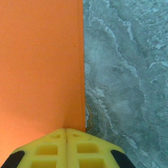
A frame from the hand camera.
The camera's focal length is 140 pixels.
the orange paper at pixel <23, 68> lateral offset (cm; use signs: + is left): +3
